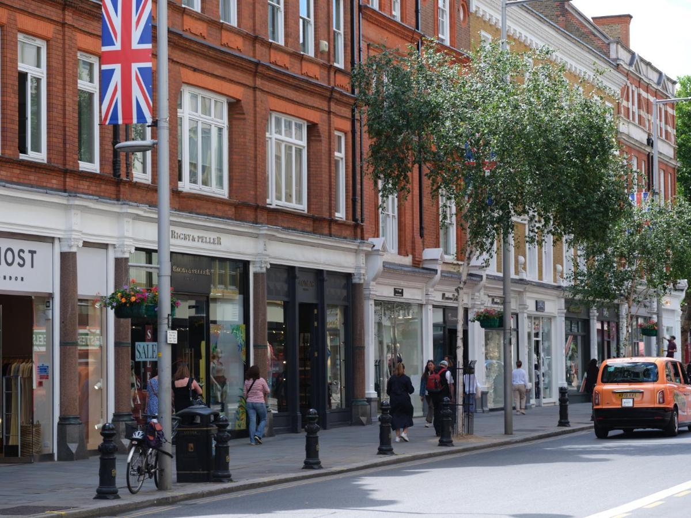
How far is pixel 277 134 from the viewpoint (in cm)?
2911

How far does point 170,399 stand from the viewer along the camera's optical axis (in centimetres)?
1670

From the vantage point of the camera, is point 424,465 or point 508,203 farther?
point 508,203

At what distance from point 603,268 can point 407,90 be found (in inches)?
636

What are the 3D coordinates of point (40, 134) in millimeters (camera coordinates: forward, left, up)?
(21594, 5341, 2184)

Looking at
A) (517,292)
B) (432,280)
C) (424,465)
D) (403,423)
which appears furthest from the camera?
(517,292)

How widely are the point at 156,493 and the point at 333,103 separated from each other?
1680 centimetres

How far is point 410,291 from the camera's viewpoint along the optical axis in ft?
115

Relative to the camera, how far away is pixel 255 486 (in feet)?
57.2

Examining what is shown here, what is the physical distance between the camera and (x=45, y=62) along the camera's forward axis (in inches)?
856

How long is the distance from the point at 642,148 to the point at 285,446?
121 ft

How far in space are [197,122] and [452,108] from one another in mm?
5570

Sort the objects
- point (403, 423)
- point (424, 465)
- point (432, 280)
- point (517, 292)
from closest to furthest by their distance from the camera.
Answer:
point (424, 465)
point (403, 423)
point (432, 280)
point (517, 292)

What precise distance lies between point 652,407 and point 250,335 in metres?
8.89

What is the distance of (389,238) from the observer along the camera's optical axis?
3447 cm

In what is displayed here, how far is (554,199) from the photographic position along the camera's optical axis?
26.0m

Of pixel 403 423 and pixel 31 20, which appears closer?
pixel 31 20

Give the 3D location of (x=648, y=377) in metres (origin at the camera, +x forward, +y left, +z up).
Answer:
(26.55, -6.52, -2.56)

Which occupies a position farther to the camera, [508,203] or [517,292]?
[517,292]

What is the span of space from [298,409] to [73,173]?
979 centimetres

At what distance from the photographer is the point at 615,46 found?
55.6 m

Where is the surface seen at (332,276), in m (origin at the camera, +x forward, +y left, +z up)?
(31.20, 0.33, -0.44)

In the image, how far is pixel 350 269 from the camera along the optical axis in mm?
31734
